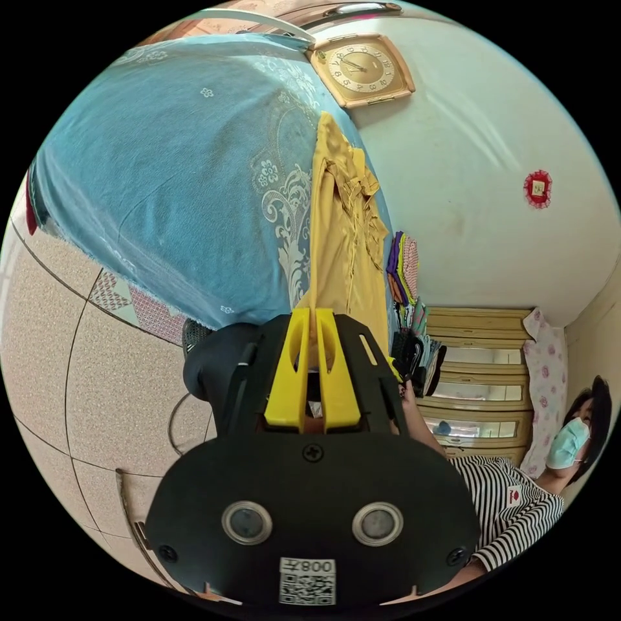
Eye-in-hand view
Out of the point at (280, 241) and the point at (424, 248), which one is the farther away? The point at (424, 248)
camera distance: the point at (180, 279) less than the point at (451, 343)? Yes
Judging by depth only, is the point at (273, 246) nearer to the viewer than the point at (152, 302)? Yes
